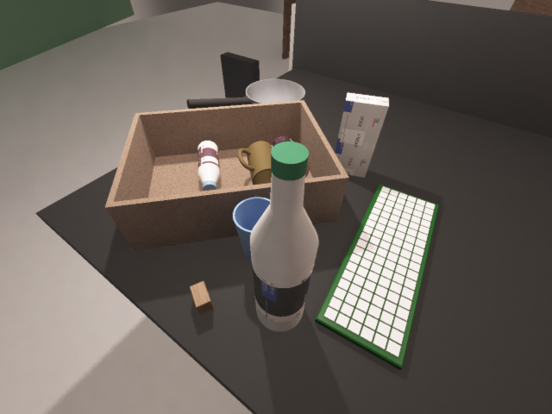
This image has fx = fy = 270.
Question: I need to know which is nearer the camera, the bottle @ (x=284, y=242) or the surface at (x=164, y=191).
Answer: The nearer one is the bottle @ (x=284, y=242).

Question: Please estimate how far the keyboard @ (x=382, y=276) lies from the surface at (x=134, y=242).
Answer: ~44.1 centimeters

Question: Give me the range from the camera to the surface at (x=189, y=152).
Answer: Roughly 70.1 centimeters.

Question: Estimate the camera's range to the mug @ (x=258, y=161).
Answer: Around 58.3 centimeters.

Question: The mug @ (x=258, y=161) is how far from the bottle @ (x=284, y=242)?
Answer: Around 35.5 centimeters.

